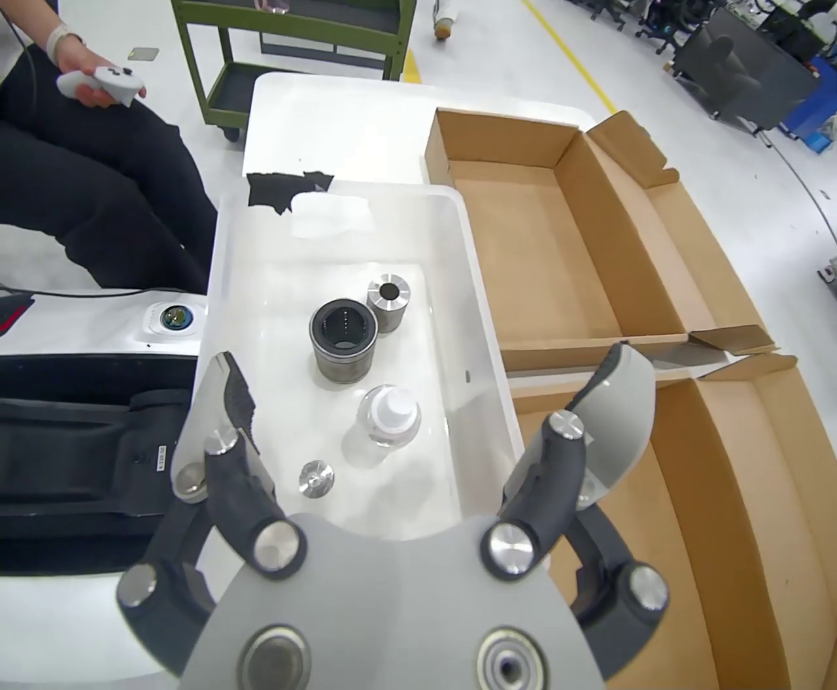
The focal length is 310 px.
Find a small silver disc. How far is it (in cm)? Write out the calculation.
Pixel: (316, 477)
Endpoints: (317, 460), (317, 498)
Size in the image = 498 - 460 = 38 px
Real size ≈ 2.5 cm
Distance from the camera = focal length · real size / size in the image = 310 · 2.5 / 38 = 20.4 cm
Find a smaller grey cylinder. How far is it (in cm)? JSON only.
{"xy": [389, 302], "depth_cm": 27.5}
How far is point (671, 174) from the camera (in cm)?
48.8
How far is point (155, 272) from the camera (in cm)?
55.3
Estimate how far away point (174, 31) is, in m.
1.43
